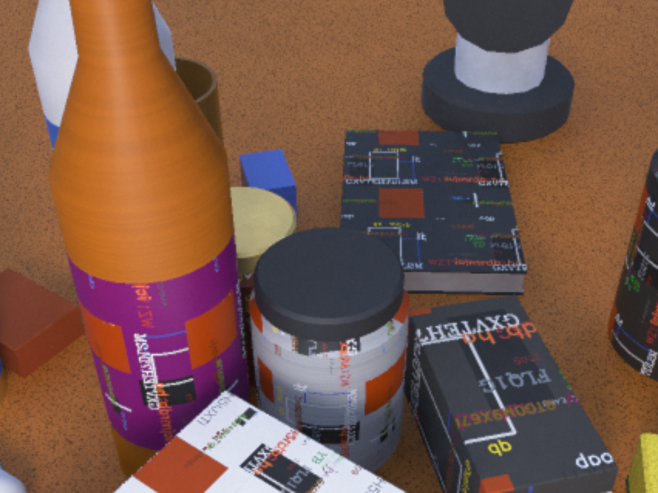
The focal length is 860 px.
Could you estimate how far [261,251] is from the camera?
18.17 inches

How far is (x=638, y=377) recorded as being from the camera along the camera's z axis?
1.720 feet

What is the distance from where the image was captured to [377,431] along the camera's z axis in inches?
17.52

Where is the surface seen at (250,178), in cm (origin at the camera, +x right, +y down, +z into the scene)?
(-5.7, -4.9, 62.7)

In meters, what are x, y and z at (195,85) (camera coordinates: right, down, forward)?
(-0.096, -0.116, 0.627)

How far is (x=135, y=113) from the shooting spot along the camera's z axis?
33.6cm

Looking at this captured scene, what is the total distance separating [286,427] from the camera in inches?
14.67

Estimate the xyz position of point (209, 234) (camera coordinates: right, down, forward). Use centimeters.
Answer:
(-5.1, -0.5, 37.0)

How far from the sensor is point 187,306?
38.2cm

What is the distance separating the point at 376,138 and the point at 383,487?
0.411 meters

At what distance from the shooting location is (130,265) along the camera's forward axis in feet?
1.182

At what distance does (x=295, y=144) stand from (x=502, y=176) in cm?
18.4

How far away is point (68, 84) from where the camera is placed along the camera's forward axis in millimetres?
449

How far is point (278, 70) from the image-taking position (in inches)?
33.68
